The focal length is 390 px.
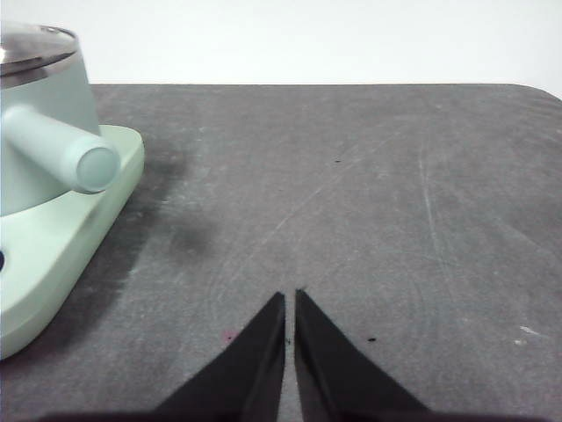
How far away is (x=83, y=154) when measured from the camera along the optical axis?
20.0 centimetres

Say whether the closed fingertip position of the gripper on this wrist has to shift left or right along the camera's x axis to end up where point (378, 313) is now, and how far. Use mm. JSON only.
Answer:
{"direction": "right", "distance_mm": 60}

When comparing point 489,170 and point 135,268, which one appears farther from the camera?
point 489,170

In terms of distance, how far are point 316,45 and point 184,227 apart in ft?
1.433

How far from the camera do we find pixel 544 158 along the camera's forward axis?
46.1 centimetres

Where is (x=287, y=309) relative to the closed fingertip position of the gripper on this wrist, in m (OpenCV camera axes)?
(-0.001, 0.038, 0.147)

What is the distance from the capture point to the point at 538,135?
1.686 ft

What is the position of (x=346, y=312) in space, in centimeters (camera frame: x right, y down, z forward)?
(3.9, 6.9, 26.8)

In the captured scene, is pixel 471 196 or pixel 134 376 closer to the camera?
pixel 134 376

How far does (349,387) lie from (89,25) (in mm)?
727

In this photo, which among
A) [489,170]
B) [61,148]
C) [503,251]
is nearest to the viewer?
[61,148]

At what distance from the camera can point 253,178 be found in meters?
0.417

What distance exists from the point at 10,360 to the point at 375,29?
62.7 centimetres

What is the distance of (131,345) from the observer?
9.63 inches

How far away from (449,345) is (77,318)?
239 millimetres

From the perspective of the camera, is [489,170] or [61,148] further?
[489,170]

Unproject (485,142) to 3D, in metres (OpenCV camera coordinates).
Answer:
(0.244, -0.083, 0.493)

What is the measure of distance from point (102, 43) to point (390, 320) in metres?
0.636

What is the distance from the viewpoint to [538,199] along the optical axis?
38.8 centimetres

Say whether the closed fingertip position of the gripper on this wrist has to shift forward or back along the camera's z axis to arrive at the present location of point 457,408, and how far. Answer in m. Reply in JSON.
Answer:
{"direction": "forward", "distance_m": 0.091}

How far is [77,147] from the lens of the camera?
0.200 metres

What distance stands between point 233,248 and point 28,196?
0.146 m

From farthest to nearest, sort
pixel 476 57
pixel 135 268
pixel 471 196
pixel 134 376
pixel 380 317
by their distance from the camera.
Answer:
pixel 476 57, pixel 471 196, pixel 135 268, pixel 380 317, pixel 134 376

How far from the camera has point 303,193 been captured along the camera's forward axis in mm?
392

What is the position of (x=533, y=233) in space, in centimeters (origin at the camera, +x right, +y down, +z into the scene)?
(21.1, 2.0, 34.3)

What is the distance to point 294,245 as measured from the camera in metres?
0.325

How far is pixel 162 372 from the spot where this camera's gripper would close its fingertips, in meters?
0.145
